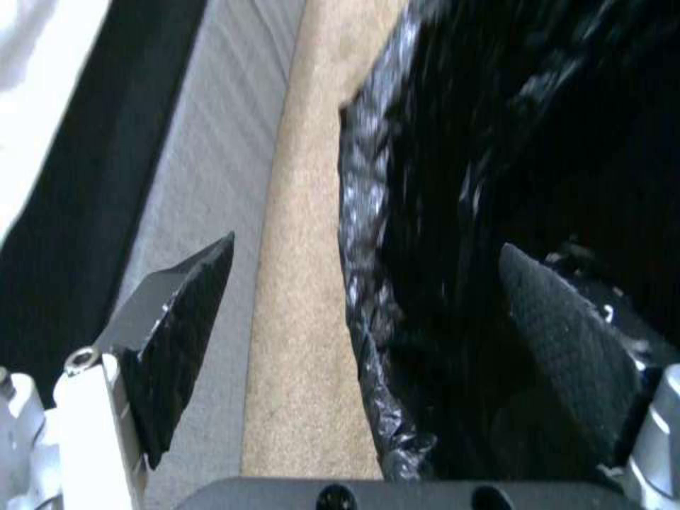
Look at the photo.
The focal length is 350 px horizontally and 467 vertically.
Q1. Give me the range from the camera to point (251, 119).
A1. 48.8 cm

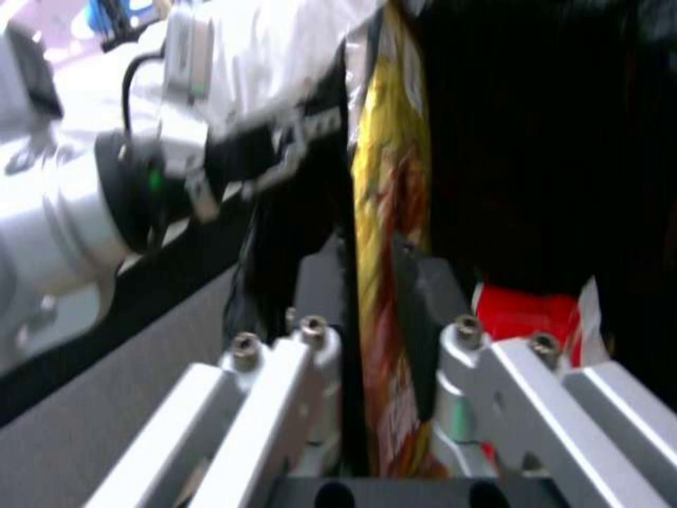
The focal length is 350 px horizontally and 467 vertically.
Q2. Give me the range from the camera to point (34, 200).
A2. 21.1 cm

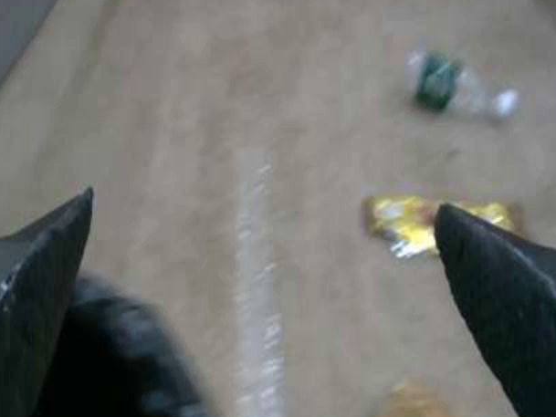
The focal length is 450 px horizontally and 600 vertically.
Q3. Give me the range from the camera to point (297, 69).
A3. 87.7 cm

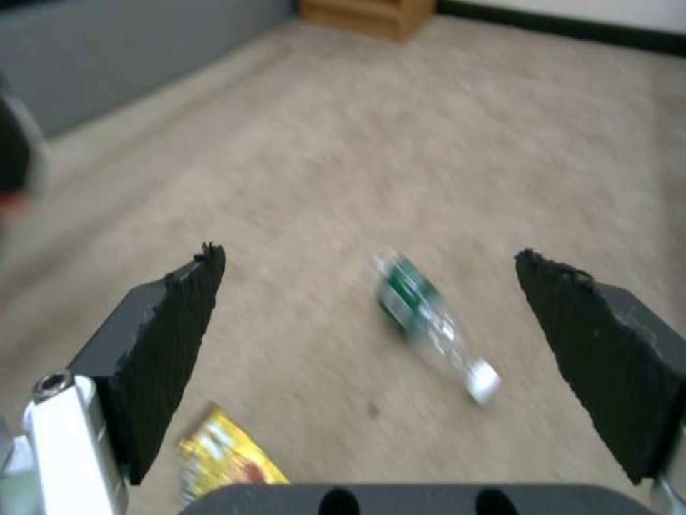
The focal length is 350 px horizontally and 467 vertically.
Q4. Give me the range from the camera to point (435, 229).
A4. 57.4 cm

